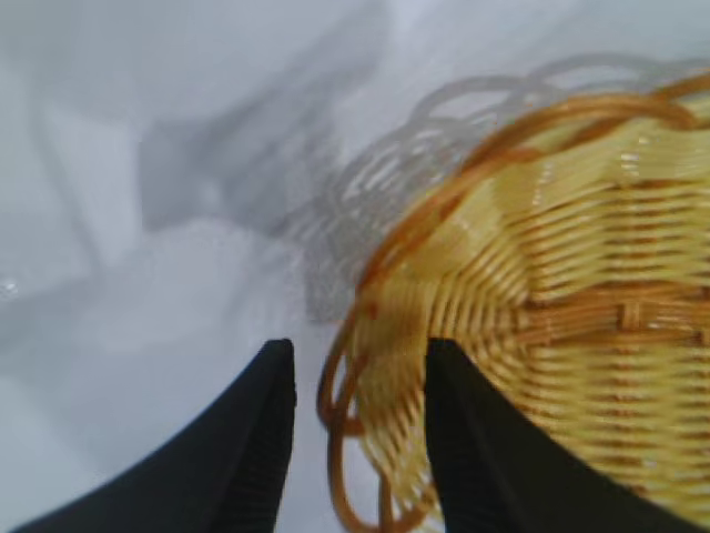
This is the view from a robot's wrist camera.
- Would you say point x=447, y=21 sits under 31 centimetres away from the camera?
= yes
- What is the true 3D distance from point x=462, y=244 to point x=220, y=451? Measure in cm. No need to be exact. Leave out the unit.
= 8
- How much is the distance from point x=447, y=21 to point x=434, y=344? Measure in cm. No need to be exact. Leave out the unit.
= 9
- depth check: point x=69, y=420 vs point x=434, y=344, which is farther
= point x=69, y=420
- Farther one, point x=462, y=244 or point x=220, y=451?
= point x=462, y=244
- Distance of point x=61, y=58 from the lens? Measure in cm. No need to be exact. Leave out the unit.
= 15
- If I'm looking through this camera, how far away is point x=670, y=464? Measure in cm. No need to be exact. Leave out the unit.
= 16
